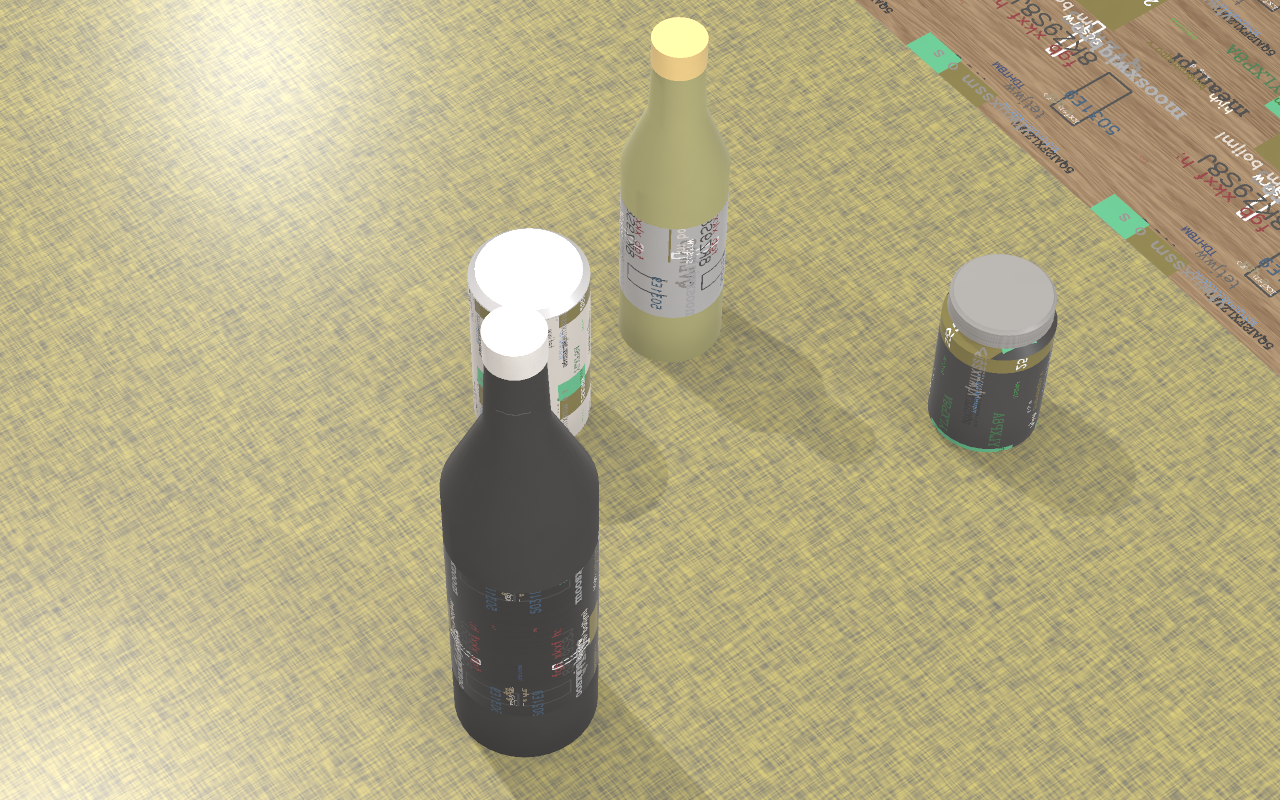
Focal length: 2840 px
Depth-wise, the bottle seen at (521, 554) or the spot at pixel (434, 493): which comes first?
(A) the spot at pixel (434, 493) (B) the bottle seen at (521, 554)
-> B
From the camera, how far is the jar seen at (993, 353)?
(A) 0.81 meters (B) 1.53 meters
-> B
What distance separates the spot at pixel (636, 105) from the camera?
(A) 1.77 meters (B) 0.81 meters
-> A
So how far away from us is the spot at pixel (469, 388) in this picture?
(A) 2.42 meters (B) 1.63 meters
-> B
